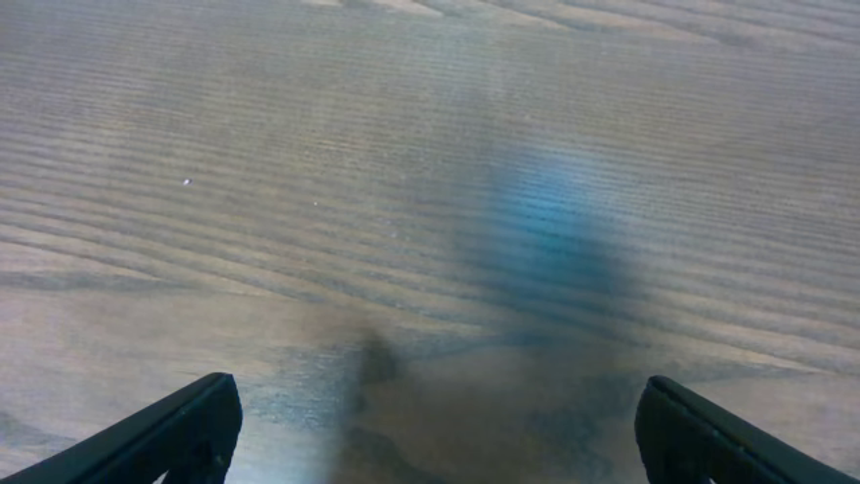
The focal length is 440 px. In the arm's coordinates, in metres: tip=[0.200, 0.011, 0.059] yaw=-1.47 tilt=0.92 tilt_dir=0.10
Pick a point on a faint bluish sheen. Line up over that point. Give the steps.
Faint bluish sheen: pixel (551, 230)
Spot straight below the gripper: (427, 422)
Error right in the image ≈ 0.053 m
Error up in the image ≈ 0.080 m
Image right, in the arm's axes = (cos(yaw), sin(yaw)) = (cos(-1.47), sin(-1.47)) = (0.101, -0.995)
Image up, in the arm's axes = (-sin(yaw), cos(yaw)) = (0.995, 0.101)
Move = error right × image right + error up × image up = 0.053 × (0.101, -0.995) + 0.080 × (0.995, 0.101) = (0.085, -0.045) m
New position = tip + move = (0.200, 0.011) + (0.085, -0.045) = (0.285, -0.034) m
Length of the move = √(0.085² + (-0.045)²) = 0.096 m
Lined up to begin with (within 0.02 m)? 0.096 ≥ 0.02, so no
